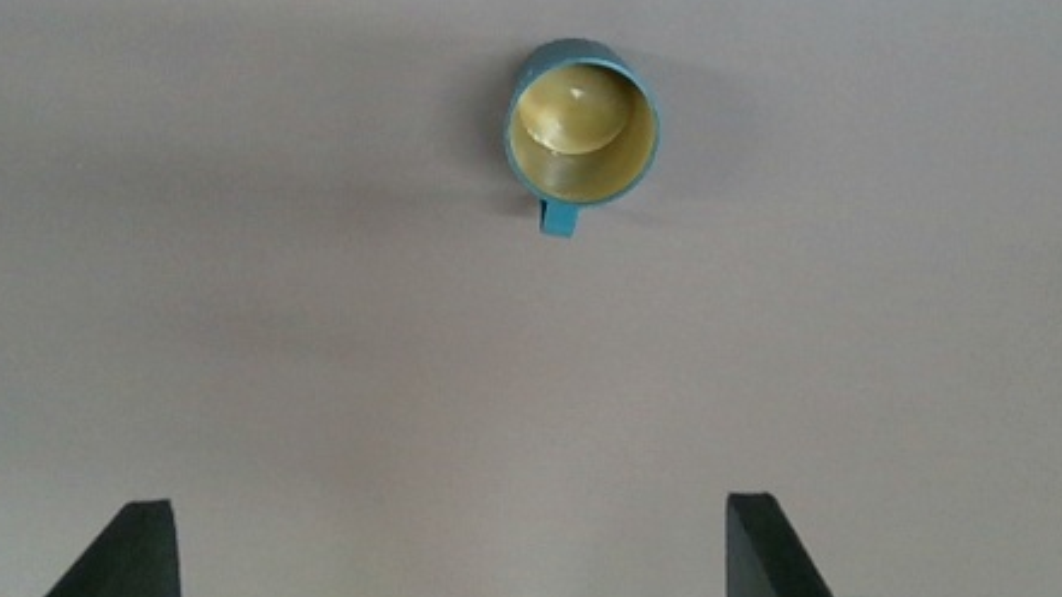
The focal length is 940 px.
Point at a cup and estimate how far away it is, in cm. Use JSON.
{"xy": [581, 128], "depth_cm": 57.5}
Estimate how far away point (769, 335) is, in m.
0.62
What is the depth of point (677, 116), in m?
0.58
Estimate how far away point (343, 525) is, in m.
0.67
